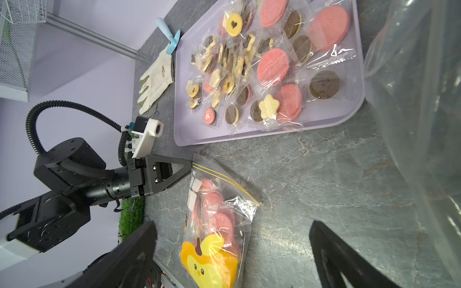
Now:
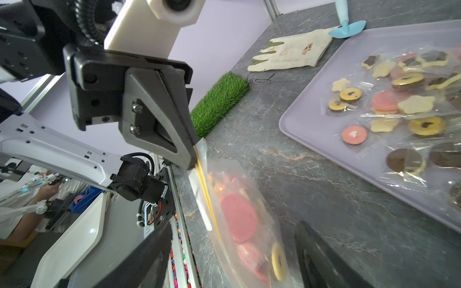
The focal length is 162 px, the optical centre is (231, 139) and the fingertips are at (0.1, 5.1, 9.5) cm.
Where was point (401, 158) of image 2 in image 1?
[228, 114]
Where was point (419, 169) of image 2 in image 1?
[237, 115]
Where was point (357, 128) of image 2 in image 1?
[207, 111]
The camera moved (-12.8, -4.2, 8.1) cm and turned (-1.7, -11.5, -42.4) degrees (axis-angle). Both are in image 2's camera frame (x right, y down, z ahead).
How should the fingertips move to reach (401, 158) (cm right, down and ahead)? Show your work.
In image 1: (228, 114)
Lens distortion: small
With the camera's turn undone = (228, 114) rotated by (1.7, 11.5, 42.4) degrees = (278, 125)
Disparity in x = 278 − 401 = -123 px
Pixels from centre = 278 − 231 = 47 px
Depth = (focal length × move right − pixels from centre × move ahead) ÷ disparity = (162 × (-12.8) − 47 × 8.1) ÷ (-123) = (-2073.6 − 380.7) ÷ (-123) = -2454.3 ÷ (-123) = 20.0 cm
Right of the camera ≈ 21.1 cm
Down from the camera ≈ 2.2 cm
From the fingertips = (right, down, depth) − fingertips = (21.1, 2.2, 20.0) − (0.1, 5.1, 9.5) = (21.0, -2.9, 10.5) cm
If I closed now, would that point be between the fingertips? no
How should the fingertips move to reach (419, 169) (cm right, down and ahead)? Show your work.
In image 1: (237, 115)
Lens distortion: small
With the camera's turn undone = (237, 115) rotated by (1.7, 11.5, 42.4) degrees = (285, 132)
Disparity in x = 285 − 419 = -134 px
Pixels from centre = 285 − 231 = 54 px
Depth = (focal length × move right − pixels from centre × move ahead) ÷ disparity = (162 × (-12.8) − 54 × 8.1) ÷ (-134) = (-2073.6 − 437.4) ÷ (-134) = -2511 ÷ (-134) = 18.7 cm
Right of the camera ≈ 21.9 cm
Down from the camera ≈ 3.3 cm
From the fingertips = (right, down, depth) − fingertips = (21.9, 3.3, 18.7) − (0.1, 5.1, 9.5) = (21.8, -1.8, 9.2) cm
If I closed now, would that point be between the fingertips? no
